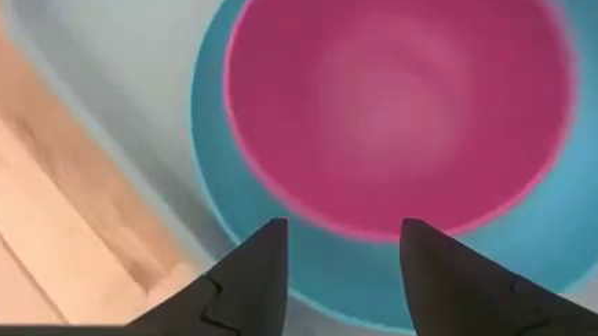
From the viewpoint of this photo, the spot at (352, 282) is 233 mm away.
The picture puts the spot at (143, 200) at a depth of 263 mm.
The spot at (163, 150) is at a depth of 282 mm.
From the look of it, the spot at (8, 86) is 306 mm from the camera.
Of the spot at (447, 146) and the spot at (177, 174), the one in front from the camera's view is the spot at (447, 146).
